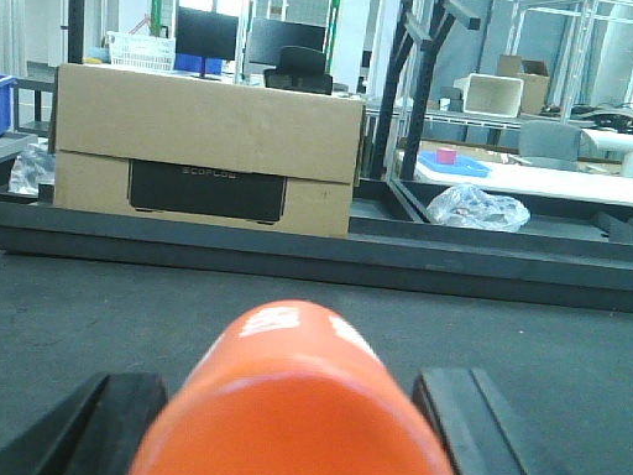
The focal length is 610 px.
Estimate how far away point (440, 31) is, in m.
1.568
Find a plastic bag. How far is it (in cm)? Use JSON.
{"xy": [464, 207], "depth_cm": 162.6}
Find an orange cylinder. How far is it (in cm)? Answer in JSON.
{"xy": [291, 452], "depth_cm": 8.3}
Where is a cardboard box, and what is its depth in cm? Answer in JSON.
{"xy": [157, 146], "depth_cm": 91.2}
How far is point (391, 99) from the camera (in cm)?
182.6
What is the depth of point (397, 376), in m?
0.721
